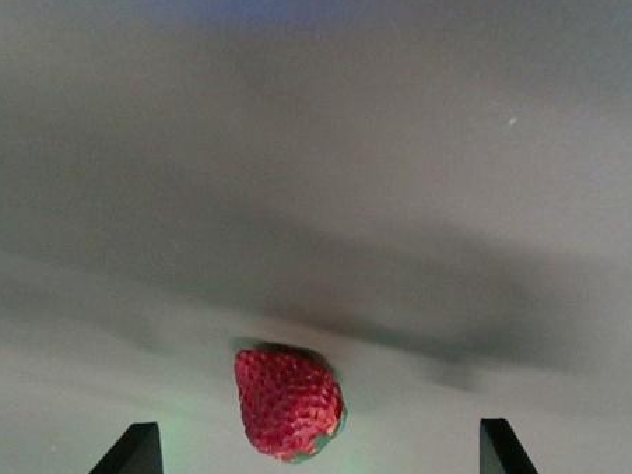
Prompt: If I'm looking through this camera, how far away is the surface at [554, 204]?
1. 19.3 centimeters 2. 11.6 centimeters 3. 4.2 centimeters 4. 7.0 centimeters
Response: 2

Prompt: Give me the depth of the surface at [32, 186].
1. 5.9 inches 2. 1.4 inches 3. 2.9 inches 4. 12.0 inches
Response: 1

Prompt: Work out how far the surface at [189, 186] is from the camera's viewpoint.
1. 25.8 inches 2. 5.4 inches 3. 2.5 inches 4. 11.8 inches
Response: 2

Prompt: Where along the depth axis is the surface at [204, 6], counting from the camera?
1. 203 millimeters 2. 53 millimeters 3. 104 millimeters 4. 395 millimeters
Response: 3

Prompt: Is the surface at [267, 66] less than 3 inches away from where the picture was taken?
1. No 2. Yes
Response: 1

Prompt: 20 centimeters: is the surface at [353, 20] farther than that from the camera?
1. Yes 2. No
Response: 2

